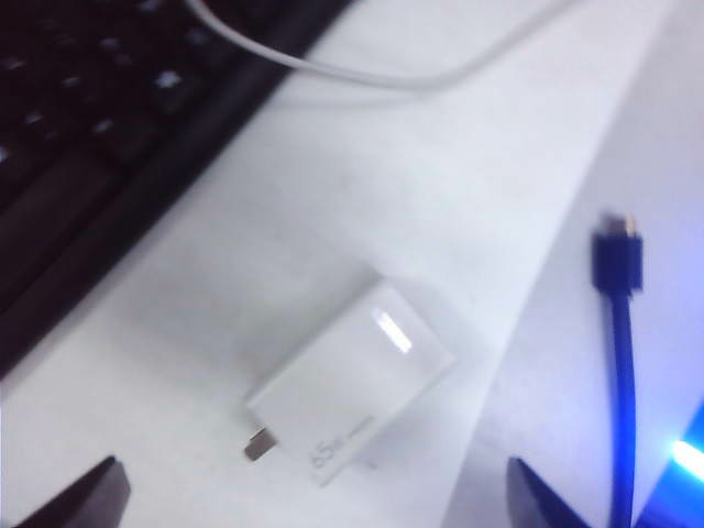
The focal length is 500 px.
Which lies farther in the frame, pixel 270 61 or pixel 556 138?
pixel 556 138

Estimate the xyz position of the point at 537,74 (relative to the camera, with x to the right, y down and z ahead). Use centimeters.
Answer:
(7.4, -8.0, 21.1)

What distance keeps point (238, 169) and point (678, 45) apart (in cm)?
19.6

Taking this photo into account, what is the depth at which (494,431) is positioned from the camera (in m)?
0.218

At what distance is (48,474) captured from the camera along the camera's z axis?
0.211m

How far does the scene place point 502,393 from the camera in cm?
21.7

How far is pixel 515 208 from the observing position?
0.696 ft

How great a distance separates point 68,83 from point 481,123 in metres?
0.159

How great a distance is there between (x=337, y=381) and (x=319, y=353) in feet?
0.039

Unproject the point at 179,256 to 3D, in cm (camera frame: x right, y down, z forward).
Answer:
(-7.6, -0.4, 20.9)

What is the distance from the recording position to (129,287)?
209 millimetres

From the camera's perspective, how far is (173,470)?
212 millimetres

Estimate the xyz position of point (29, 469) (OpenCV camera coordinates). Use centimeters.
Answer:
(-14.0, 8.6, 21.1)

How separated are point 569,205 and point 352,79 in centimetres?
10.6

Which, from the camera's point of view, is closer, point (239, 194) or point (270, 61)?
point (270, 61)

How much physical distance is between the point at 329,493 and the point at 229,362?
70mm

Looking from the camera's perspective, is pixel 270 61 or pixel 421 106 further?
pixel 421 106

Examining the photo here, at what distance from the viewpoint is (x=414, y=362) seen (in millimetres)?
182

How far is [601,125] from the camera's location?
8.35 inches

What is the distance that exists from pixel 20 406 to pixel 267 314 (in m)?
0.110

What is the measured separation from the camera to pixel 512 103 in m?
0.211
